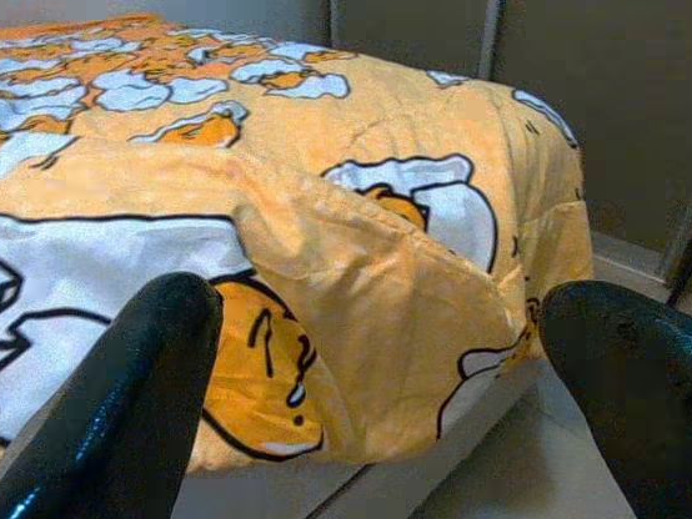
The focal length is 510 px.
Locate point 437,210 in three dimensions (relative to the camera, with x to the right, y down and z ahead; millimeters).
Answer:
(92, -49, 513)

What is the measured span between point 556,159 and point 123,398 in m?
0.689

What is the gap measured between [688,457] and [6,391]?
1.143 ft

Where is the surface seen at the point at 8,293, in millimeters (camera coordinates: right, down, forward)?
(-227, 23, 339)

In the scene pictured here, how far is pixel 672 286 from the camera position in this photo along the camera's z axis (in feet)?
4.171

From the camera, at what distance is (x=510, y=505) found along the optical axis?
2.718 ft

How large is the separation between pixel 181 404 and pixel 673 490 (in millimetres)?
74

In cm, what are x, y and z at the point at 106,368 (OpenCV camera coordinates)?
(-3.2, 1.4, 6.7)

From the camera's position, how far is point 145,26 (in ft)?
4.089

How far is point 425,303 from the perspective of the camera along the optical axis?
1.458ft

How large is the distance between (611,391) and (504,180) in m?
0.497

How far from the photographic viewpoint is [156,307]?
0.268 ft

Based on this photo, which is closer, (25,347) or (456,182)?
(25,347)

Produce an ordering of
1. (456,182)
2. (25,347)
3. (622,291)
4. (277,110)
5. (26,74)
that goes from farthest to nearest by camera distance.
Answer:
(26,74)
(277,110)
(456,182)
(25,347)
(622,291)

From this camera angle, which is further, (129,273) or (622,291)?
(129,273)

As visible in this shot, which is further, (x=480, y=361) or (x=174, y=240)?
(x=480, y=361)

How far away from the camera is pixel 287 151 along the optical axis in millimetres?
531

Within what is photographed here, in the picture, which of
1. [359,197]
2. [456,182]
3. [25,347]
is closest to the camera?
[25,347]

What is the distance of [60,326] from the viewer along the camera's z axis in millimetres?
332

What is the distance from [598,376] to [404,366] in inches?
15.51

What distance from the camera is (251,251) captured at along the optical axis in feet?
1.194

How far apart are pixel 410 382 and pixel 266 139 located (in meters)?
0.300

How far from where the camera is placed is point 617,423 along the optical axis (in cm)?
8.3
